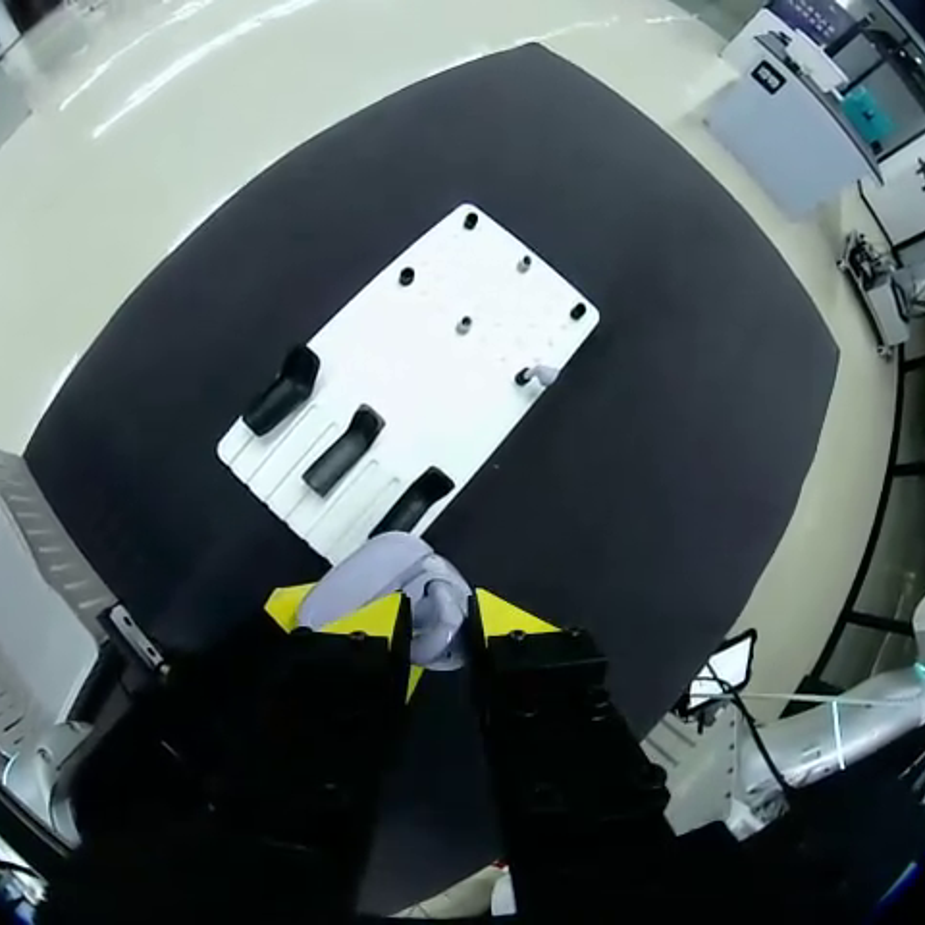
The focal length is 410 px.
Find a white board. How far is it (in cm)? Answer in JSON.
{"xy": [444, 390], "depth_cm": 30.0}
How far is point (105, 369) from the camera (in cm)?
26.3
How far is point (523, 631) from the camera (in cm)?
9.0
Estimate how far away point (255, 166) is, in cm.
29.6
